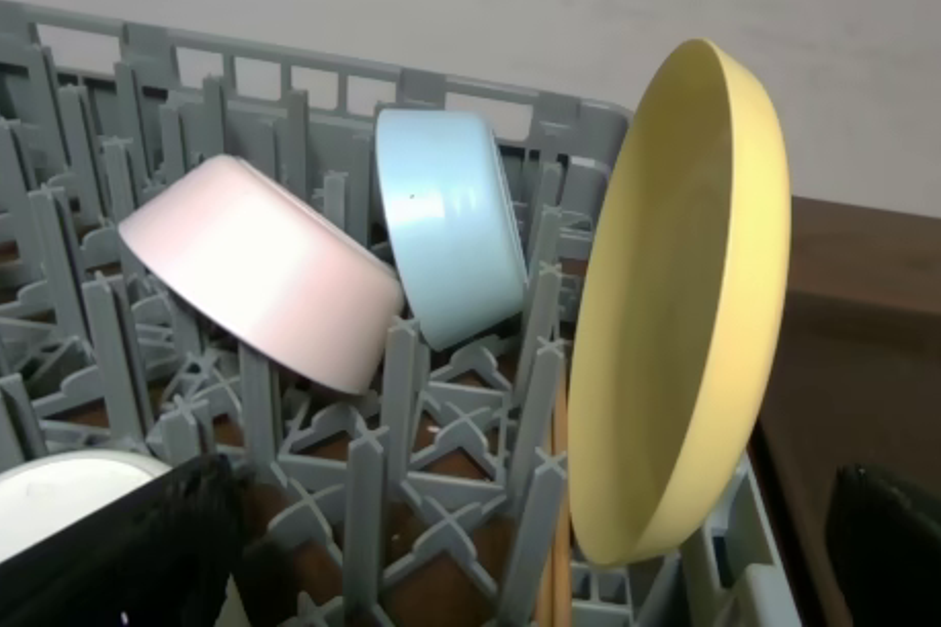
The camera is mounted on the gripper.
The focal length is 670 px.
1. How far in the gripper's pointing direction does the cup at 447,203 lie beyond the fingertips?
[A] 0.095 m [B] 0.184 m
[B]
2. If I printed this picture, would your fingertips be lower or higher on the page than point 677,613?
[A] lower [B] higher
[B]
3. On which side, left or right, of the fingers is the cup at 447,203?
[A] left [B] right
[A]
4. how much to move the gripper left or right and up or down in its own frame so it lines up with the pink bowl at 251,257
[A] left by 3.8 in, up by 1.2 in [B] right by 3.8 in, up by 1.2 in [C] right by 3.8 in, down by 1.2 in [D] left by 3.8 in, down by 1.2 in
[D]
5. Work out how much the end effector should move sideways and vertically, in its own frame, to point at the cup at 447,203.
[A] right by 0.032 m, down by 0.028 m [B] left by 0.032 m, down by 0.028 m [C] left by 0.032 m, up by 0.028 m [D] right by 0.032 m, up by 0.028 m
[B]
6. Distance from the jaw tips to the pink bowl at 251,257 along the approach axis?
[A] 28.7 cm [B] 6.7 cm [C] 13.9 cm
[C]
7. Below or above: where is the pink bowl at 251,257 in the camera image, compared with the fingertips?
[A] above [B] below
[A]
